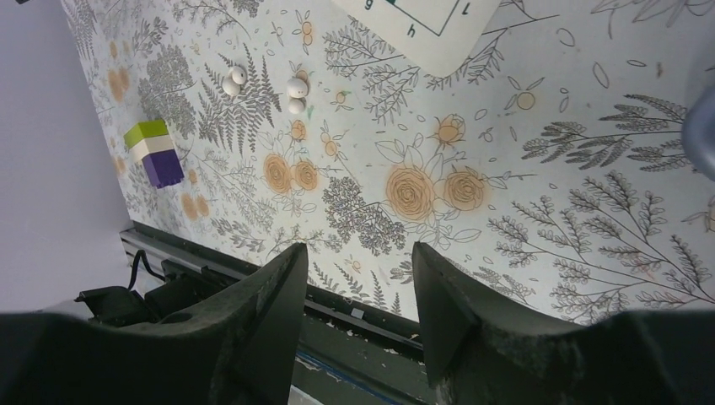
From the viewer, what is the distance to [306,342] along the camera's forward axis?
40.8cm

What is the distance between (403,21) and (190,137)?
12.38 inches

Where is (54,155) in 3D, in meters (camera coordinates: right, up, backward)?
(-0.552, 0.092, -0.649)

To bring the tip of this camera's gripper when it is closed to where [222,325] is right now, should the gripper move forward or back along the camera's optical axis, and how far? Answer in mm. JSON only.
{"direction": "back", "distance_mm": 81}

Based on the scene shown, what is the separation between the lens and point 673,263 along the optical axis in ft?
0.574

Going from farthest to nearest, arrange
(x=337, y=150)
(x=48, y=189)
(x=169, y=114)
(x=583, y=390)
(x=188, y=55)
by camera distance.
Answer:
(x=48, y=189)
(x=169, y=114)
(x=188, y=55)
(x=337, y=150)
(x=583, y=390)

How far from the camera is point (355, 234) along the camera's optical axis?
308mm

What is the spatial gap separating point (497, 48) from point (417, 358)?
0.243m

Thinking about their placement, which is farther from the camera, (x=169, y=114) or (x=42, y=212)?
(x=42, y=212)

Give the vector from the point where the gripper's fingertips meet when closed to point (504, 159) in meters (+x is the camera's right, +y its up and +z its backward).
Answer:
(0.084, 0.046, -0.061)

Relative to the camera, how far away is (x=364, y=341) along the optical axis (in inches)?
13.50

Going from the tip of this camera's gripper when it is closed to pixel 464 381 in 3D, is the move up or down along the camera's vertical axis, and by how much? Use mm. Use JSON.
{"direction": "down", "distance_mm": 18}

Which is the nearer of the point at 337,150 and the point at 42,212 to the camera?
the point at 337,150

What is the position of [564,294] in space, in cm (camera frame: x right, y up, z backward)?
(12.0, -5.2, -21.3)

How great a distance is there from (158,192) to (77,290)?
0.340 meters

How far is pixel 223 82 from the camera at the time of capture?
0.335 m

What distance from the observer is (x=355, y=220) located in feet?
0.993

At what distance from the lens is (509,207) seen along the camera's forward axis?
0.217m

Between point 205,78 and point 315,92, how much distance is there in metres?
0.162

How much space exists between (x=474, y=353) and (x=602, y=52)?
16.7 cm

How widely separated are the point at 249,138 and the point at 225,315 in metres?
0.309

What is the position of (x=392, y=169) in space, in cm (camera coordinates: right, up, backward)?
(2.3, 2.7, -26.3)

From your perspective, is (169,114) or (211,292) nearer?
(169,114)

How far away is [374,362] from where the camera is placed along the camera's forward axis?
1.123 ft

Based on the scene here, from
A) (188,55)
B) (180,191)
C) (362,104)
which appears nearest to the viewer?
(362,104)

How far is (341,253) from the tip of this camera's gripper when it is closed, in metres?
0.178

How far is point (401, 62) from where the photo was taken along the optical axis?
9.15 inches
